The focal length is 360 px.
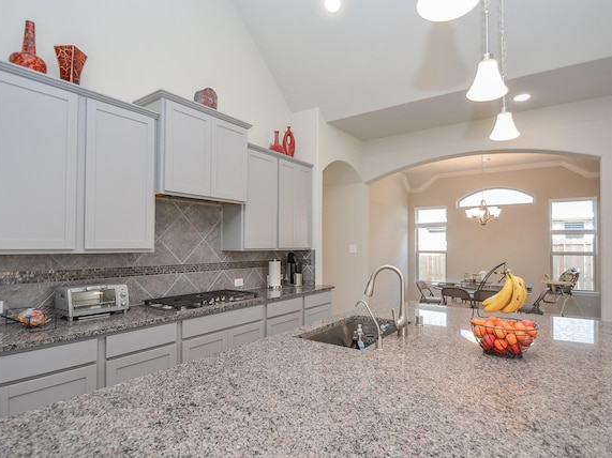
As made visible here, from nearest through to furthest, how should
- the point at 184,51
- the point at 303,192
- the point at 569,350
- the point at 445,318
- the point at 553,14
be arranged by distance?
the point at 569,350 < the point at 445,318 < the point at 553,14 < the point at 184,51 < the point at 303,192

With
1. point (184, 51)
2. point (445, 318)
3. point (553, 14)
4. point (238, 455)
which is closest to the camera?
point (238, 455)

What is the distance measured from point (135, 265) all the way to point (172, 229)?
1.47 feet

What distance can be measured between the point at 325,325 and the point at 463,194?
266 inches

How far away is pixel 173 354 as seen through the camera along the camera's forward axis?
8.08ft

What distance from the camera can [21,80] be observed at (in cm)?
203

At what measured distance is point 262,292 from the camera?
358cm

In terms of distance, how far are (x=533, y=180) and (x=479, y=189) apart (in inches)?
38.8

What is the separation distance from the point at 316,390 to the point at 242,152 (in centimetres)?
258

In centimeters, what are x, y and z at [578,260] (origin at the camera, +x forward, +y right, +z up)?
(672, 508, -59)

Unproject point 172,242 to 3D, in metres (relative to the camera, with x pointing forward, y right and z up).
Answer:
(3.17, -1.16, -0.12)

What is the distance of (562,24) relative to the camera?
2887 millimetres

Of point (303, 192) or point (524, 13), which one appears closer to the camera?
point (524, 13)

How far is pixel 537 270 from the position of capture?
6930 millimetres

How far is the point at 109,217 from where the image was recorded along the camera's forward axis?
241 cm

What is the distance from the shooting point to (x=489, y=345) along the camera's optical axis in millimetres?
1464

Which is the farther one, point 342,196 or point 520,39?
point 342,196

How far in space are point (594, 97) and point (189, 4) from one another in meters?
4.11

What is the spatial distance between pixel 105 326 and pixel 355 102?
11.1ft

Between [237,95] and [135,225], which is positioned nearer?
[135,225]

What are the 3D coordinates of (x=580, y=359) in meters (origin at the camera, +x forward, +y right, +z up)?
(1.46, 1.11, -0.53)

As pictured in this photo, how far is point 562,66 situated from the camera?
3.10m

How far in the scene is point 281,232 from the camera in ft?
12.8
